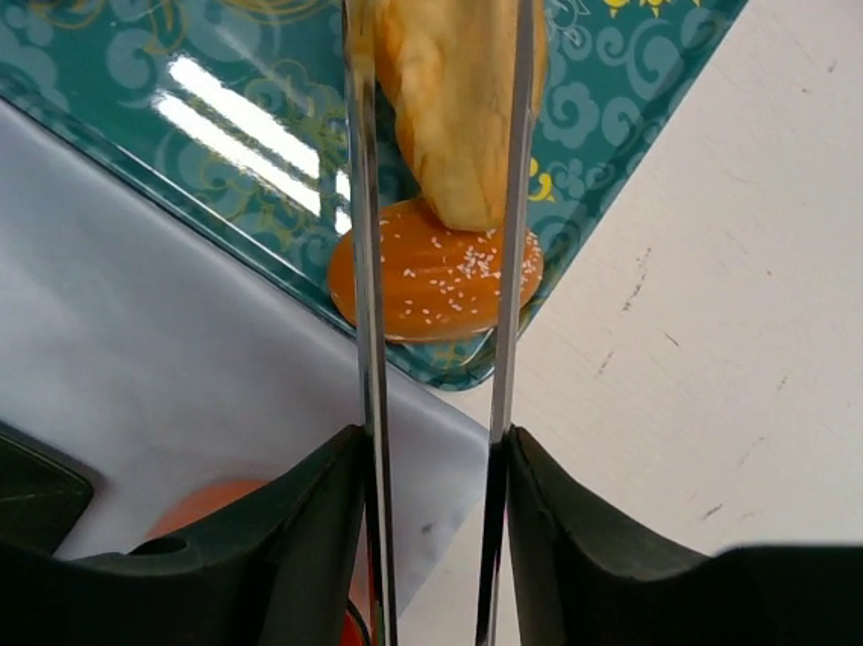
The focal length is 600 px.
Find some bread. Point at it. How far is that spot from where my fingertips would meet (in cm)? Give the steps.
Where the fingertips would meet: pixel (434, 439), depth ≈ 14.9 cm
Bread: pixel (445, 52), depth ≈ 19.2 cm
Ahead = object depth - fingertip depth = 19.2 - 14.9 = 4.3 cm
Right of the fingertips ≈ 0.1 cm
Down from the fingertips ≈ -12.1 cm
Straight-line distance = sqrt(ahead^2 + right^2 + down^2) = sqrt(4.3^2 + 0.1^2 + (-12.1)^2) = 12.8 cm
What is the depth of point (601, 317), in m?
0.28
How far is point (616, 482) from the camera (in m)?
0.30
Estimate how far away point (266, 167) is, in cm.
22.9
